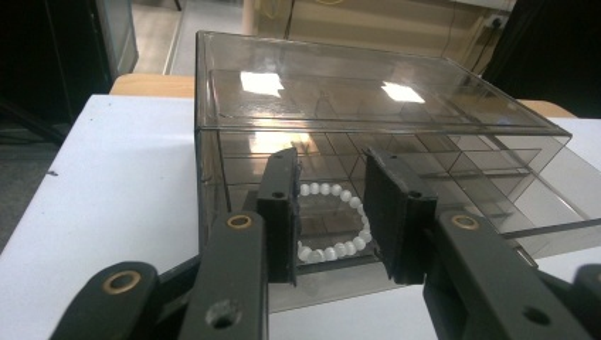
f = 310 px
The camera sees the point at (339, 72) at a depth of 0.212m.
The distance from the camera to the point at (379, 44) is 1.464m.
Seen from the camera, the point at (121, 163) lies at a depth of 0.253m.
The Euclidean distance from the point at (379, 44) to the point at (346, 26) measures 0.198m.
In camera coordinates, the point at (141, 67) has a depth of 1.710m.
Looking through the camera, the point at (549, 155) is about 0.208m away.
The distance of the point at (141, 67) from the point at (549, 155) is about 1.921m.
